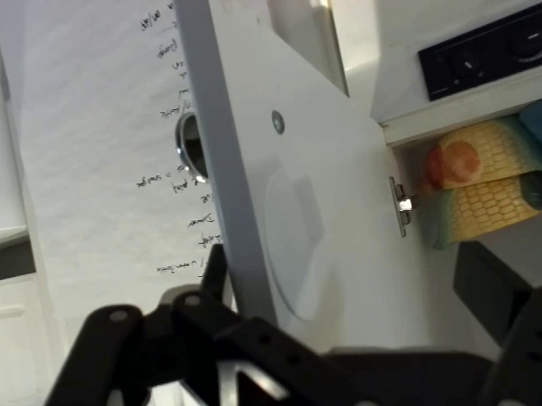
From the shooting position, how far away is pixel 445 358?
9.4 centimetres

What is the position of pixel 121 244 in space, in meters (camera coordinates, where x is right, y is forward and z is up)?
(-0.262, 0.724, -0.073)

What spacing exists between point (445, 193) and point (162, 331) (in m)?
0.461

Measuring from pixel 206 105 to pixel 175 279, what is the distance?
56.4cm

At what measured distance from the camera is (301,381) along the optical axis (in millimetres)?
78

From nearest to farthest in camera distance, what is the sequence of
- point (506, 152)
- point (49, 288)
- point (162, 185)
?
1. point (506, 152)
2. point (162, 185)
3. point (49, 288)

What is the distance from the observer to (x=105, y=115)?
27.41 inches

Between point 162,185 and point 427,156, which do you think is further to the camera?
point 162,185

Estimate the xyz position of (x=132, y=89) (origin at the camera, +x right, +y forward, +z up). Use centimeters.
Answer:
(-21.7, 65.1, 17.8)

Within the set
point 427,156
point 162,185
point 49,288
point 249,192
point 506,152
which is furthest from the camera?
point 49,288

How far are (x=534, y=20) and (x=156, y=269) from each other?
1.929 feet

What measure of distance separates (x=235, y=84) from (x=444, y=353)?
0.095 metres

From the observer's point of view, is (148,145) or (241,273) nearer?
(241,273)

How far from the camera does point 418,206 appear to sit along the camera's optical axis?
536mm

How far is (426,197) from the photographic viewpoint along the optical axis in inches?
21.36

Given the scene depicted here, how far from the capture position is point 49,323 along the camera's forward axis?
93.9 cm

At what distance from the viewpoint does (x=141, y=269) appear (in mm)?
701

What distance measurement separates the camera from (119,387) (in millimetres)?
88

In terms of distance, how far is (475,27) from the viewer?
38.5 cm

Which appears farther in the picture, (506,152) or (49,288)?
(49,288)

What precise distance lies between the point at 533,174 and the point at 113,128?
0.604m

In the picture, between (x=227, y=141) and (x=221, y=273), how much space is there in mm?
41

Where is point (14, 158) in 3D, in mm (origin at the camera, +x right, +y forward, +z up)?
(-591, 953, 103)
